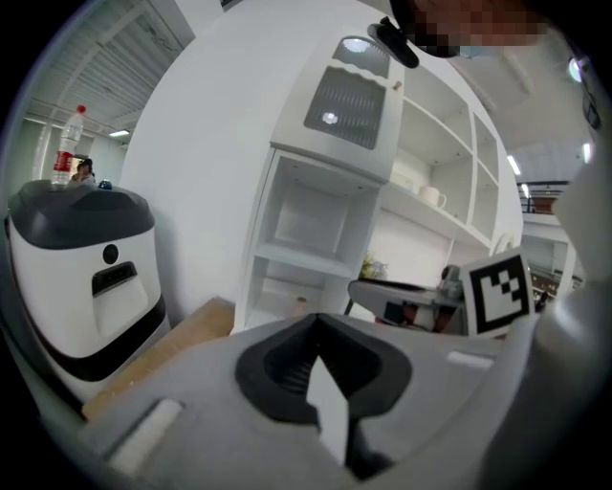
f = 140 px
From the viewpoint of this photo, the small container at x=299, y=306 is 42.2 cm away.
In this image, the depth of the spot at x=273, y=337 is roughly 7.0 cm.
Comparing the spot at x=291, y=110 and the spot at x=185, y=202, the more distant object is the spot at x=185, y=202.
